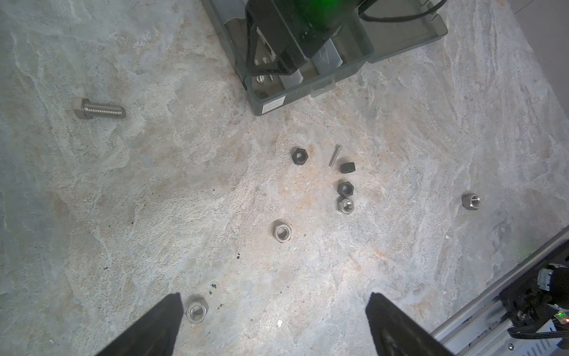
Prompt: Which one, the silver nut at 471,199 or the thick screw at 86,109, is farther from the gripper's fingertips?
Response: The silver nut.

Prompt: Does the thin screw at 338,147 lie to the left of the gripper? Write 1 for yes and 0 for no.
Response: 0

